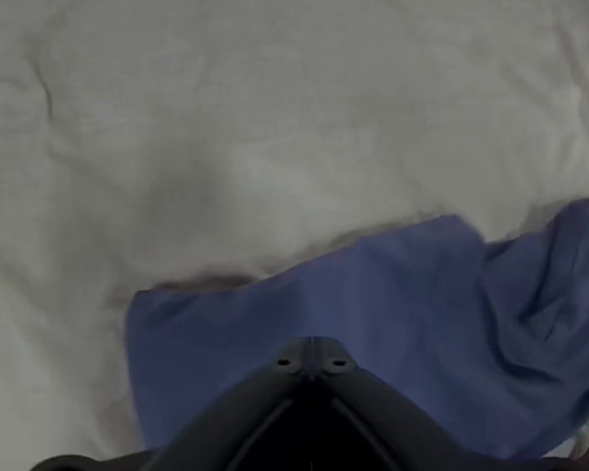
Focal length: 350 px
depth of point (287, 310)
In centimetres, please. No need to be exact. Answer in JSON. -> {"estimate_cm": 19}
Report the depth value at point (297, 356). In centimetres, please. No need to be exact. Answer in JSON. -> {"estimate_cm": 10}
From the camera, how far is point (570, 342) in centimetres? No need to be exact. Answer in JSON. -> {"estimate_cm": 19}
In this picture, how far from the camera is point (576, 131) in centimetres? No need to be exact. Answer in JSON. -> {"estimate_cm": 32}
